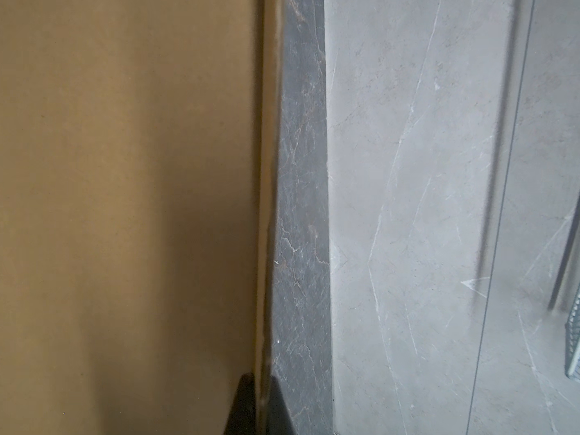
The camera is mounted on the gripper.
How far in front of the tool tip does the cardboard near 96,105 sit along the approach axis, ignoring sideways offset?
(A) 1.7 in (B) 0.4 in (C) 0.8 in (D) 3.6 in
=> A
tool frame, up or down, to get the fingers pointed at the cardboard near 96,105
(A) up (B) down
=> A
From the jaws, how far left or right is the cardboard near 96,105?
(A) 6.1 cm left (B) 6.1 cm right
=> A
